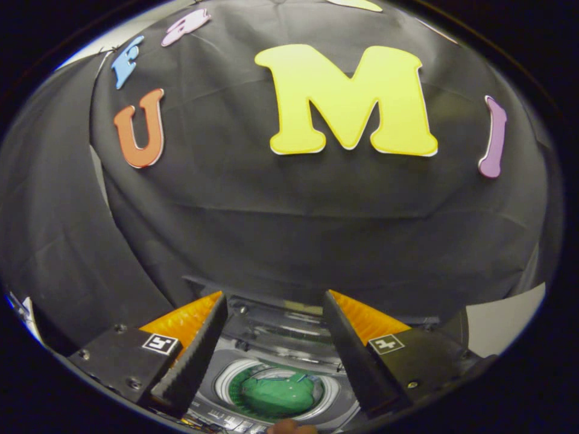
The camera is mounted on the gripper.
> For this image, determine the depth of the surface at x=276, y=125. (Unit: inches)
Depth: 14.3 in.
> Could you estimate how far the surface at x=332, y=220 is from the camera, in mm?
Roughly 452 mm from the viewpoint.
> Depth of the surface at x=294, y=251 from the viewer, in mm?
It's roughly 525 mm from the lens.
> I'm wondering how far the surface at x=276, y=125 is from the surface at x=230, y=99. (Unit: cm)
Looks like 13.5 cm.
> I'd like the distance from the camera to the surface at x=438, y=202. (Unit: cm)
The camera is 35.9 cm from the surface at x=438, y=202.
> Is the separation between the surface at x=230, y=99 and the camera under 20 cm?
no
